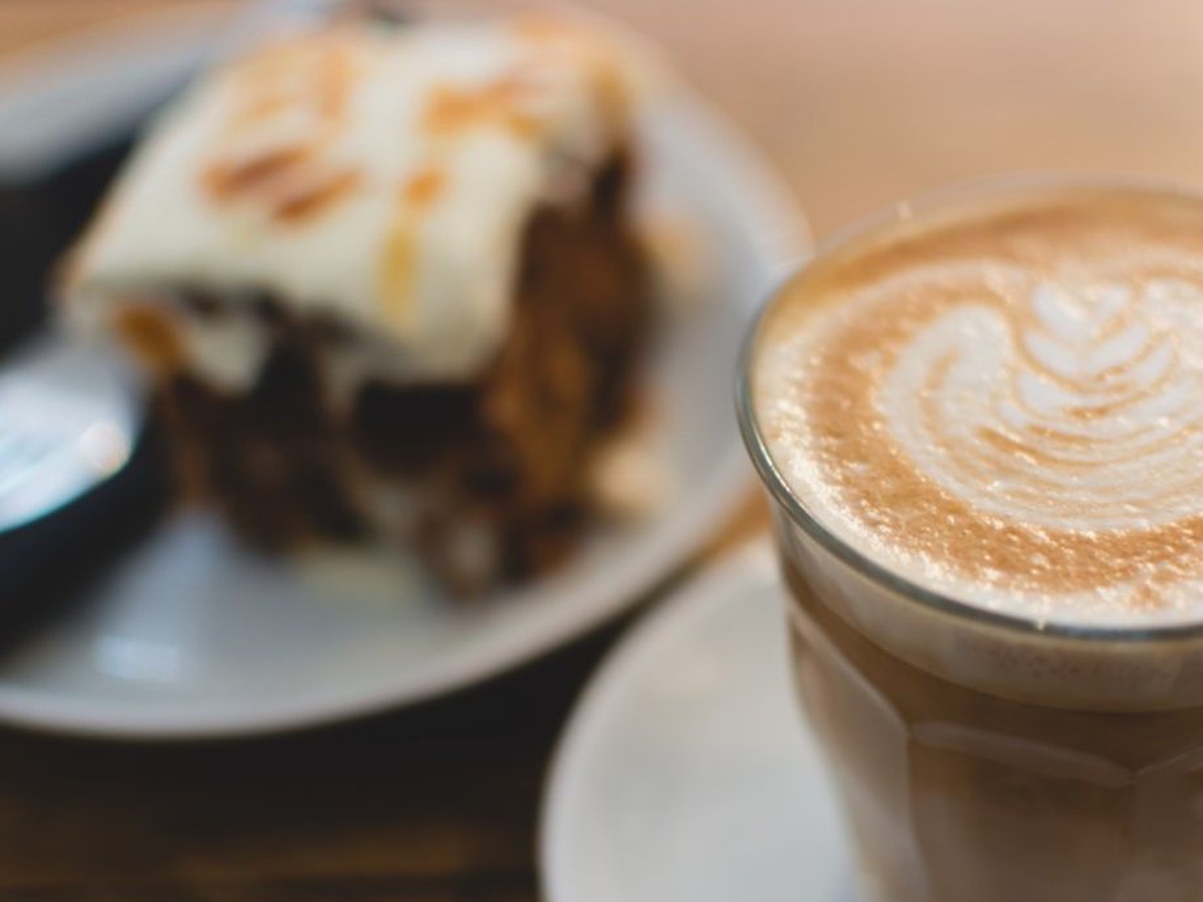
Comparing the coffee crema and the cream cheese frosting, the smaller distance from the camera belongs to the coffee crema.
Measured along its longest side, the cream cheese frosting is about 9.8 cm.
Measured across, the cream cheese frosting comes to 6.0 cm.
